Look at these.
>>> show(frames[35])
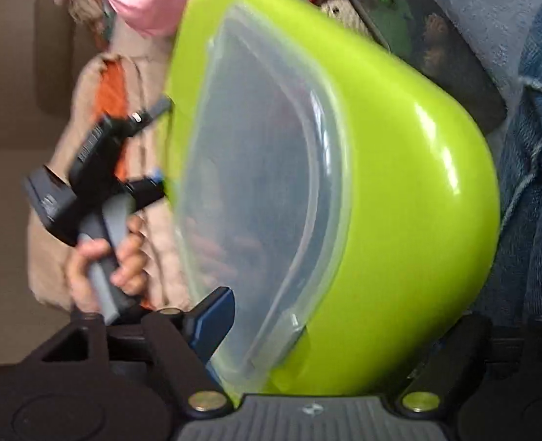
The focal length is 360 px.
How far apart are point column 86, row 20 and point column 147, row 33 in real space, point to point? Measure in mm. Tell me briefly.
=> Looks like 1107 mm.
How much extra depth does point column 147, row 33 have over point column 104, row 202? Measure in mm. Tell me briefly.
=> Estimated 445 mm.
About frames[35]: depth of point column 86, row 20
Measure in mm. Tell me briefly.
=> That's 1494 mm.
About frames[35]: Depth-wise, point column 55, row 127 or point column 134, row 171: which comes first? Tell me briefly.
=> Point column 134, row 171 is in front.
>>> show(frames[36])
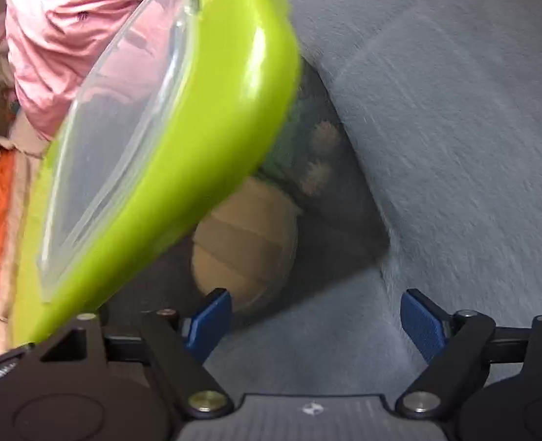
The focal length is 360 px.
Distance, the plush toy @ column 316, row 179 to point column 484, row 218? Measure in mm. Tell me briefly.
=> Close to 122 mm.
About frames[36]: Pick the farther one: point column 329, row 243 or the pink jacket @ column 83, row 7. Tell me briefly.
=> The pink jacket @ column 83, row 7.
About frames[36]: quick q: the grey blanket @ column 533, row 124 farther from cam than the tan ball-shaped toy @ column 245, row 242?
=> nope
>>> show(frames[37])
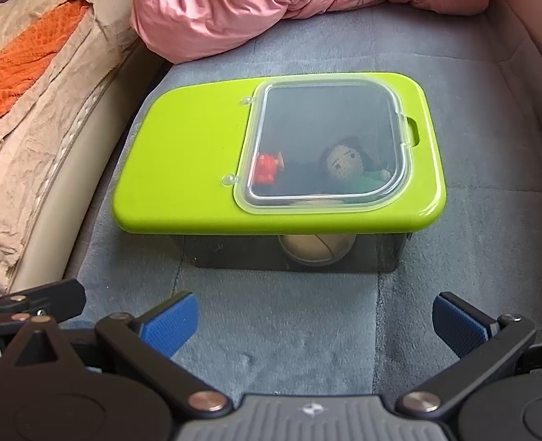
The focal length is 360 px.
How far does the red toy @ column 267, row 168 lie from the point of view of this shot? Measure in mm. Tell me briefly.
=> Roughly 388 mm from the viewpoint.
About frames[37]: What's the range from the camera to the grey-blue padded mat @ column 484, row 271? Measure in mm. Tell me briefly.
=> 402 mm or so.
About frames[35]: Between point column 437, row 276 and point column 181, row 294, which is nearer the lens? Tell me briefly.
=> Point column 437, row 276 is closer to the camera.
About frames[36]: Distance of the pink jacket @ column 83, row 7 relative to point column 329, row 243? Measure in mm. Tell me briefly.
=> My estimate is 558 mm.
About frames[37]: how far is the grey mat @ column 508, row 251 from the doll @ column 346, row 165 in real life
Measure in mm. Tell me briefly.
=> Roughly 253 mm.
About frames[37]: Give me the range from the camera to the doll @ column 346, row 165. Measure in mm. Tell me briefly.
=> Maybe 373 mm.
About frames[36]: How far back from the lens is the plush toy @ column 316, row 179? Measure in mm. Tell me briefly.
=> Looks like 255 mm.
